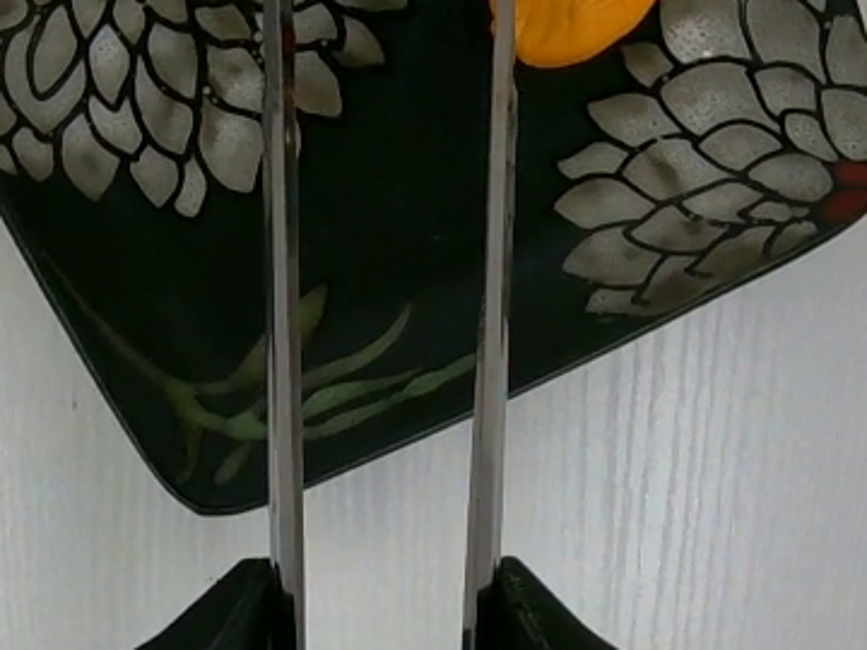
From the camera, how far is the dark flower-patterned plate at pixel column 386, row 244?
23.0 cm.

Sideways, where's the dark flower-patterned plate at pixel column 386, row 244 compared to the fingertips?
0.1 cm right.

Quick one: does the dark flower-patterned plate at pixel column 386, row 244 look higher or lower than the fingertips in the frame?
Higher.

